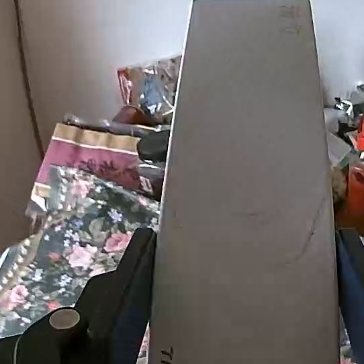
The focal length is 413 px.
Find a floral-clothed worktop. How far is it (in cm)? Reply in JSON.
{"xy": [65, 265], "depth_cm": 65.1}
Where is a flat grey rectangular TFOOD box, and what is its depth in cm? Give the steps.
Pixel: (245, 217)
Edge pixels: (160, 218), (333, 218)
Size in pixels = 333 - 160 = 173 px
Real size ≈ 4.8 cm
Distance from the camera = focal length · real size / size in pixels = 413 · 4.8 / 173 = 11.5 cm
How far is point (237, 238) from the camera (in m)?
0.109
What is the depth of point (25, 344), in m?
0.063
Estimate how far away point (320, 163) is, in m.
0.120
